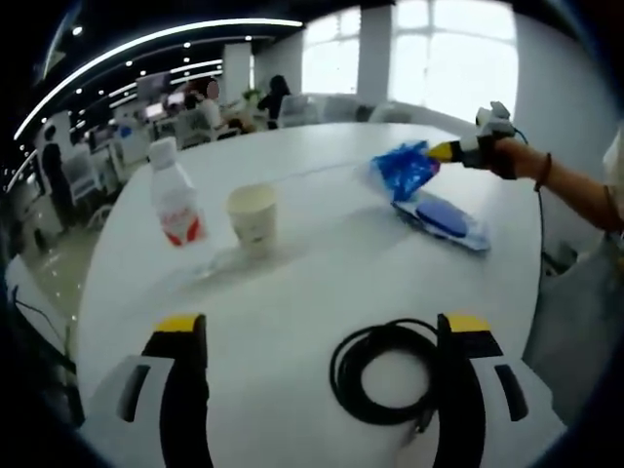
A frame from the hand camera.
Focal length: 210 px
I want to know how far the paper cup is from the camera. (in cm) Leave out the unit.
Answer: 22.5
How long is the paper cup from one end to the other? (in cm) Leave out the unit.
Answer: 8.7
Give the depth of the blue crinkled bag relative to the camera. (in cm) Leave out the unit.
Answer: 30.6
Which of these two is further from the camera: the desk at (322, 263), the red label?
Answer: desk
